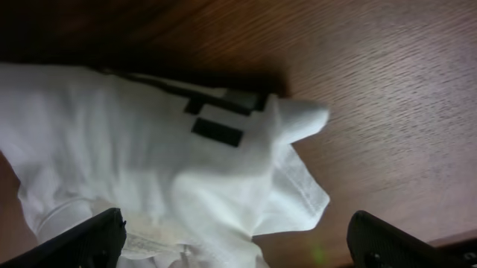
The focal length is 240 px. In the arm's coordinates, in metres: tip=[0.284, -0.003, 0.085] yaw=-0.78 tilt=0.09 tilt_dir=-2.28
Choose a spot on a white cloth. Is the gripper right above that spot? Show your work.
White cloth: pixel (101, 148)
Going straight down, the gripper lands at: (236, 168)
Gap right in the picture ≈ -0.074 m
Gap up in the picture ≈ 0.004 m
Picture right, in the arm's axes = (cos(yaw), sin(yaw)) = (cos(-0.78), sin(-0.78)) = (0.711, -0.703)
Picture up, in the arm's axes = (-sin(yaw), cos(yaw)) = (0.703, 0.711)
Move = gap right × picture right + gap up × picture up = -0.074 × (0.711, -0.703) + 0.004 × (0.703, 0.711) = (-0.050, 0.055) m
New position = tip + move = (0.284, -0.003) + (-0.050, 0.055) = (0.234, 0.052) m
Distance to move = √((-0.050)² + 0.055²) = 0.074 m
Lined up (within 0.02 m)? 0.074 ≥ 0.02, so no
